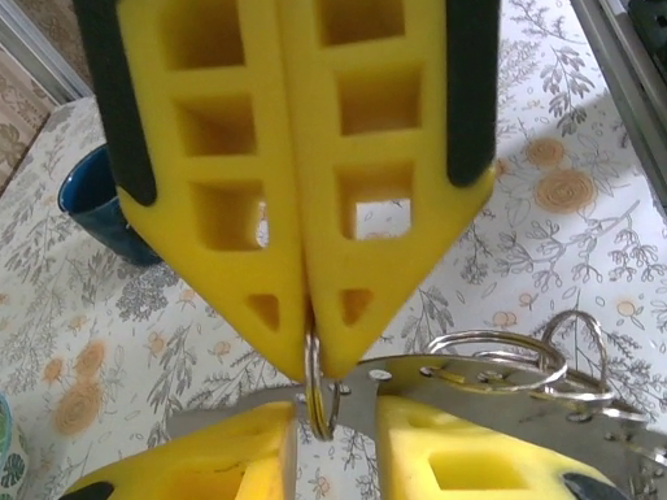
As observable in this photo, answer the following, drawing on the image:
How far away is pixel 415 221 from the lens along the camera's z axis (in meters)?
0.066

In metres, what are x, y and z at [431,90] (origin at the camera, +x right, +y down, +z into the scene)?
(0.012, -0.019, 0.060)

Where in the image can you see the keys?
[614,435]

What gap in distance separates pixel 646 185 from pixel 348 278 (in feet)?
1.102

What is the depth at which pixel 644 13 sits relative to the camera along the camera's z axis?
0.409 meters

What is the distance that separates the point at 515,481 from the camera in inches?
2.54

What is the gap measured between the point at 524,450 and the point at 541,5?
0.514 m

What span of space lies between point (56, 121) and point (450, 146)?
80.7 cm

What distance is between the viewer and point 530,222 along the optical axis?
1.139 feet

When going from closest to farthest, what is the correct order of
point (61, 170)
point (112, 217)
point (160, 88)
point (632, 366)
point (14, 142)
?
1. point (160, 88)
2. point (632, 366)
3. point (112, 217)
4. point (61, 170)
5. point (14, 142)

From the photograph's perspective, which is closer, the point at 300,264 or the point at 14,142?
the point at 300,264

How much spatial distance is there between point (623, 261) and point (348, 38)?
11.77 inches

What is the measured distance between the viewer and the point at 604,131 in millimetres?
369

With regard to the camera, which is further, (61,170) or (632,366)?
(61,170)

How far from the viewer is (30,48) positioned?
0.716m

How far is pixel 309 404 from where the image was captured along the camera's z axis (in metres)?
0.080

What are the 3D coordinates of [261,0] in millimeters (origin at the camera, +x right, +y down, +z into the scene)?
(-8, -29, 58)

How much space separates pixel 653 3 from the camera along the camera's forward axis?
41.3 cm

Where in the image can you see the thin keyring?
(317, 396)
